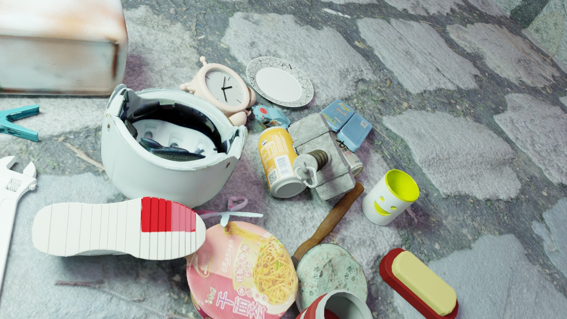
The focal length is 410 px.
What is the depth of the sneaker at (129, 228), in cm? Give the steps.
Opposite edges: (31, 229), (205, 228)
True size parallel to the image plane: about 26.6 cm
Size in pixels = sqrt((205 - 31)^2 + (229 - 228)^2) = 174 px
Depth = focal length * true size / size in pixels = 410 * 26.6 / 174 = 62.7 cm
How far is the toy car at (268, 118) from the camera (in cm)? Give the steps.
Opposite edges: (252, 112), (290, 121)
True size parallel to the image plane: about 9.0 cm
Size in pixels = sqrt((290 - 252)^2 + (121 - 112)^2) = 39 px
Depth = focal length * true size / size in pixels = 410 * 9.0 / 39 = 94.6 cm
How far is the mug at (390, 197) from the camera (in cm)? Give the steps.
Opposite edges: (368, 219), (411, 176)
True size parallel to the image plane: about 13.3 cm
Size in pixels = sqrt((411 - 368)^2 + (219 - 176)^2) = 61 px
Depth = focal length * true size / size in pixels = 410 * 13.3 / 61 = 89.4 cm
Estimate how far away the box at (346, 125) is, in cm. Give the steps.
Opposite edges: (326, 106), (362, 142)
True size parallel to the image plane: about 12.7 cm
Size in pixels = sqrt((362 - 326)^2 + (142 - 106)^2) = 51 px
Depth = focal length * true size / size in pixels = 410 * 12.7 / 51 = 102.1 cm
